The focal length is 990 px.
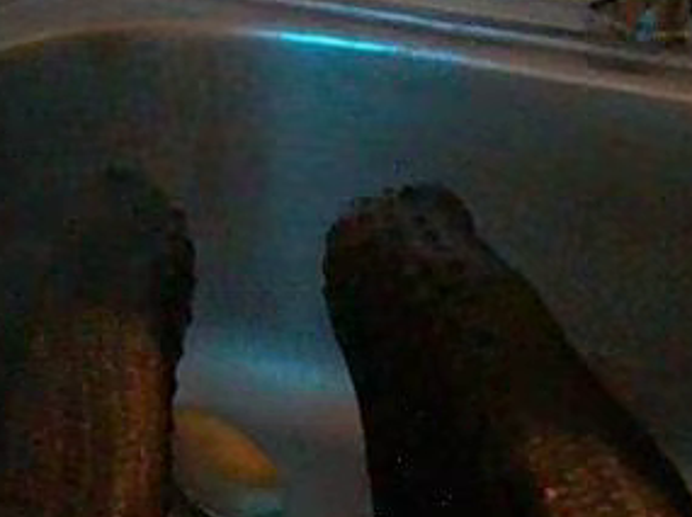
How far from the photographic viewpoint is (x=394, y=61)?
0.39 meters

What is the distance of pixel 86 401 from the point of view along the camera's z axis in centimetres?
6.4

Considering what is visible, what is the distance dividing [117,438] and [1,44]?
311 millimetres

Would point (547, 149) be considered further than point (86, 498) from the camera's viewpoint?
Yes

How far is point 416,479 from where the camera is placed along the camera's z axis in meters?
0.08

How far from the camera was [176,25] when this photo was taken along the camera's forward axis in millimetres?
380

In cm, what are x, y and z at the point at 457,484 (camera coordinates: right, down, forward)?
(0.8, 1.6, 7.3)

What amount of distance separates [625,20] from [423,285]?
35.4 cm

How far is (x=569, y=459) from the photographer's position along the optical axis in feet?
0.22

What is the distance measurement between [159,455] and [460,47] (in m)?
0.34

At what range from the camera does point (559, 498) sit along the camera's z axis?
66 millimetres

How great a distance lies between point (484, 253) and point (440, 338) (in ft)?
0.04

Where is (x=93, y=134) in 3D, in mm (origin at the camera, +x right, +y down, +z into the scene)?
(-101, -50, 373)

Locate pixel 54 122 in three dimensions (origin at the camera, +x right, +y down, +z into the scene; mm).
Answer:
(-113, -53, 359)

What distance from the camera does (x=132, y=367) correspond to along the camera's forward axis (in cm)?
6.9

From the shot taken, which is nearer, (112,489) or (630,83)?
(112,489)

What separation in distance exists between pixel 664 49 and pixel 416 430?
1.159 ft

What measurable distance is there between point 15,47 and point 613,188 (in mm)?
236

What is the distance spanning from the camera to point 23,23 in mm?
357

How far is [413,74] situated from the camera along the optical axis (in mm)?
386
